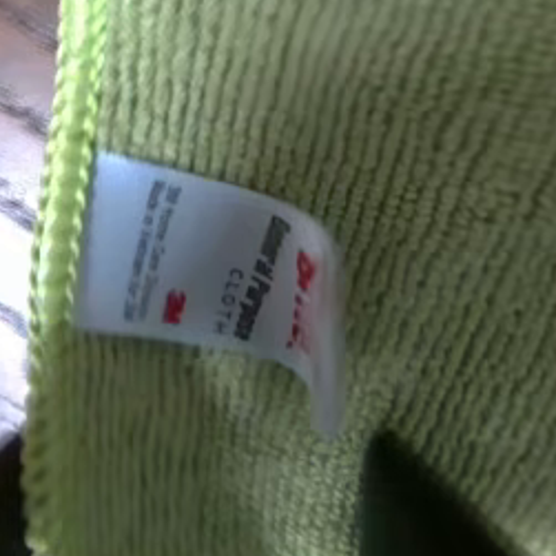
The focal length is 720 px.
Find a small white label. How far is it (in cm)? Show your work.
Position in the image: (211, 266)
Edge pixels: (88, 224), (342, 335)
Apparent size = sqrt((342 - 88)^2 + (335 - 224)^2) = 277 px
Actual size: about 3.3 cm
Depth = focal length * actual size / apparent size = 720 * 3.3 / 277 = 8.6 cm
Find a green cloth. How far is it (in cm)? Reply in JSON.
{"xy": [530, 40], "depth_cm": 7.3}
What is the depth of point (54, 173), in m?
0.086
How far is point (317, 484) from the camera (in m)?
0.093
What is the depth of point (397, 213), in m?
0.081
